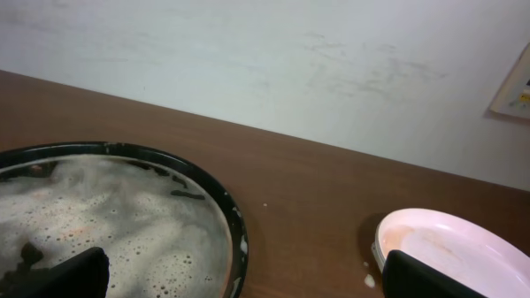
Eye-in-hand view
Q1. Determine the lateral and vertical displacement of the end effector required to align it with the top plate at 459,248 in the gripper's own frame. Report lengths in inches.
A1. 10.9 right, 7.4 down

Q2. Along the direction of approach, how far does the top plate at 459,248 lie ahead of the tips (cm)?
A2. 21.8

